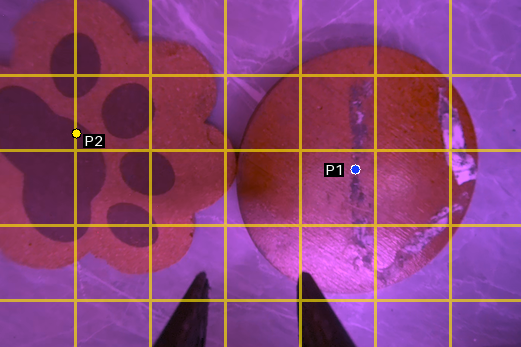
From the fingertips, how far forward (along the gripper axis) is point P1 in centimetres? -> 3.4 centimeters
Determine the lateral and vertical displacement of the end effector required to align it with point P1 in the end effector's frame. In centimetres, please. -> 4.7 centimeters to the right, then 2.7 centimeters up
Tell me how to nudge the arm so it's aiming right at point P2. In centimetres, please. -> 7.6 centimeters to the left, then 4.2 centimeters up
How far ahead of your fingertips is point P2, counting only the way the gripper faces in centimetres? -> 4.0 centimeters
